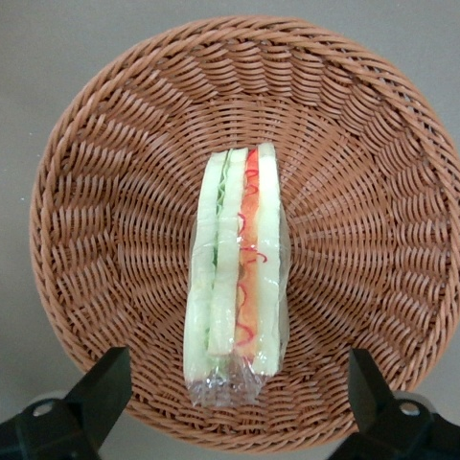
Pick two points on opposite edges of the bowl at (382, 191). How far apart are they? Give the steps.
Actual size ≈ 29.2 cm
Edge pixels: (72, 359), (430, 106)
Size in the image = √((430 − 72)² + (359 − 106)²) = 438 px
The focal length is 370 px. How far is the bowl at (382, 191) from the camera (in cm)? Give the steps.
Distance = focal length × actual size / size in the image = 370 × 29.2 / 438 = 24.7 cm
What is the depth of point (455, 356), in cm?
30.4
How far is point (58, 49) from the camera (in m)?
0.278
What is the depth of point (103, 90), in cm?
22.6
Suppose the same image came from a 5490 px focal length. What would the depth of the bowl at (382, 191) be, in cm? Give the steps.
Distance = focal length × actual size / size in the image = 5490 × 29.2 / 438 = 366.0 cm
